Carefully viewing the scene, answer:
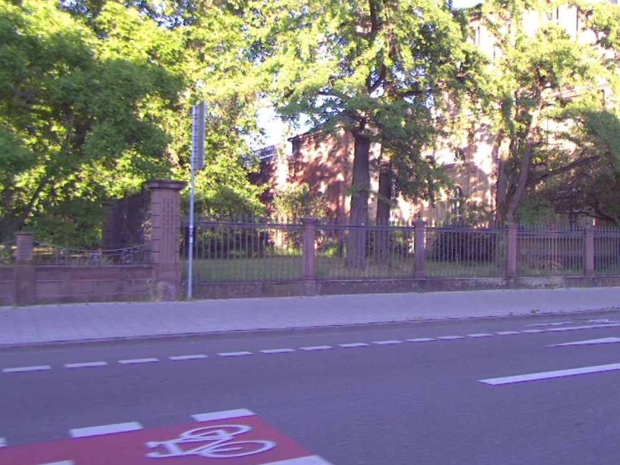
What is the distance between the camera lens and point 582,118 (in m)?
20.5

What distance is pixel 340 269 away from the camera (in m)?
20.4

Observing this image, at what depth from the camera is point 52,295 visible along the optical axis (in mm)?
13673

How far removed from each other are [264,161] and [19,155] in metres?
39.9

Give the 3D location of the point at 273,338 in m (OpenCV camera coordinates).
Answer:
(-0.58, 1.65, 10.01)

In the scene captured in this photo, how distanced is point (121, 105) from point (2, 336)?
22.3 ft

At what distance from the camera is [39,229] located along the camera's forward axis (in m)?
15.8

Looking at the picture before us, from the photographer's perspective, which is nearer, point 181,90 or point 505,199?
point 181,90

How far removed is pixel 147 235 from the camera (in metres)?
16.3

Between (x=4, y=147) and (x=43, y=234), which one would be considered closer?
(x=4, y=147)

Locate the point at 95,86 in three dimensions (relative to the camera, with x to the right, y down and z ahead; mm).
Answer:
(-5060, -3309, 14649)

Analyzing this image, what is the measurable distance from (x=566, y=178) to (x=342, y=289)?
73.9ft

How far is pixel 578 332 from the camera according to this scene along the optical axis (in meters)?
10.9

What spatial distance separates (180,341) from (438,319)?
19.1 feet

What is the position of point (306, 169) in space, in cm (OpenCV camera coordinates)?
(-29, -492, 5004)

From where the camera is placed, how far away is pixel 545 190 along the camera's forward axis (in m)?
29.7

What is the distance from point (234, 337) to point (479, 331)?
435 cm

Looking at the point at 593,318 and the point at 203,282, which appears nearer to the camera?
the point at 593,318

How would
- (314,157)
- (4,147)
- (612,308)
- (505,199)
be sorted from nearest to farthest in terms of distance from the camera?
(4,147)
(612,308)
(505,199)
(314,157)

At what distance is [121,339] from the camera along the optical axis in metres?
9.83

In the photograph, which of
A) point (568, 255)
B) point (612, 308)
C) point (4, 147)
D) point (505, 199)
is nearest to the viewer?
point (4, 147)

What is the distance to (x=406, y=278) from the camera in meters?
18.1

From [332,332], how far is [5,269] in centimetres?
730
